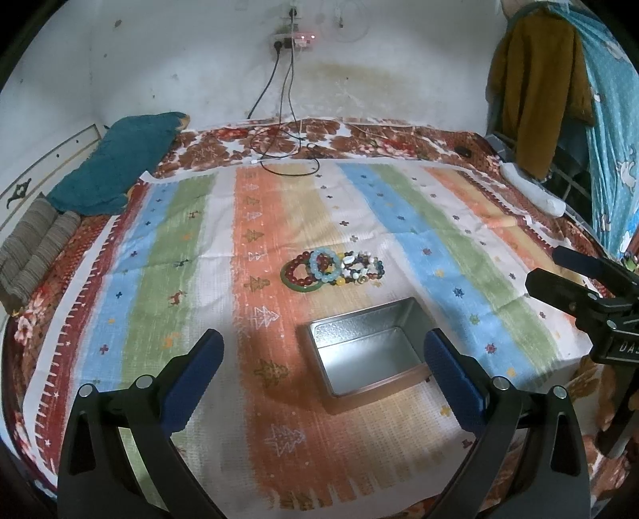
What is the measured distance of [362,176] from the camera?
27.28 inches

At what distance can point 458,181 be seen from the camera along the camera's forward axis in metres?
0.780

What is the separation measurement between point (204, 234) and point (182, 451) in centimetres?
38.7

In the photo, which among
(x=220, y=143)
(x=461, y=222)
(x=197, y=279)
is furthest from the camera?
(x=220, y=143)

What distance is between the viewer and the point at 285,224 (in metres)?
0.494

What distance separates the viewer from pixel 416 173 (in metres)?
0.770

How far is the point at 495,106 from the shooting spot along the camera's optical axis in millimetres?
922

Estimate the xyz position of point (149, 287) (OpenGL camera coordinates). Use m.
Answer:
(-0.297, -0.041, -0.342)

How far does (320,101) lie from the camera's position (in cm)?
90.8

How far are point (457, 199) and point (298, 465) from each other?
0.756 metres

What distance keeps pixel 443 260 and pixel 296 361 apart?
34.2 cm

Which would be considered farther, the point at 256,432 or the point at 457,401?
the point at 256,432

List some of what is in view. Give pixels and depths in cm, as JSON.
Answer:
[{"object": "bed", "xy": [359, 208], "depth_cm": 55.7}, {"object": "open tin", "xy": [369, 351], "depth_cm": 29.7}]

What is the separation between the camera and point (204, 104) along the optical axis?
0.801 m

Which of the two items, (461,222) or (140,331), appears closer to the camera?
(140,331)

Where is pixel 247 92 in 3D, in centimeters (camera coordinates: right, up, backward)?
(-32.0, 71.9, -81.6)

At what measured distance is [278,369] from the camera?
27.0cm

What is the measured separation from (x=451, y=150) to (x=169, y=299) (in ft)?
3.979
